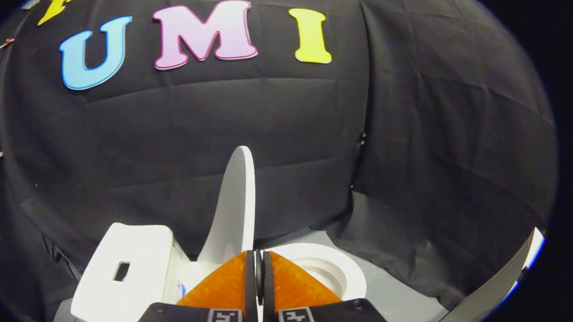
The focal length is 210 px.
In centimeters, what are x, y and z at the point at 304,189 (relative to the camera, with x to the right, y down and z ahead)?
(9.7, 17.3, 107.7)

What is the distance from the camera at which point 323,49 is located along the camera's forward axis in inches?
31.68

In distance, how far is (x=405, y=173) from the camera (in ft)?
3.06

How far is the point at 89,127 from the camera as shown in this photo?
1.708ft

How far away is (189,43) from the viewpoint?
0.59 m

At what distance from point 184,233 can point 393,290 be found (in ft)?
4.06

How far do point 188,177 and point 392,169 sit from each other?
0.99 meters

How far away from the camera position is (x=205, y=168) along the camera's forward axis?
0.81 m

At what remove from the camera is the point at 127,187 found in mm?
686

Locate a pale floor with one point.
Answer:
(405,306)

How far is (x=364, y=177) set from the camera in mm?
1158

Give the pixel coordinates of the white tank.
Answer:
[123,280]

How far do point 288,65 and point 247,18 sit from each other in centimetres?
29.5

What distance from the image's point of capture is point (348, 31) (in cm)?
81.3

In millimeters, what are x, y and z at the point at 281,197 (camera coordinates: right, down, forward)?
(-20, 213, 1039)

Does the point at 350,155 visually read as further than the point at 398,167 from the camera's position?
Yes

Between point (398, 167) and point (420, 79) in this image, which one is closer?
point (420, 79)

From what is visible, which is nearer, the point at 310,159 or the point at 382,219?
the point at 310,159

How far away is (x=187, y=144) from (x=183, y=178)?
0.576 feet
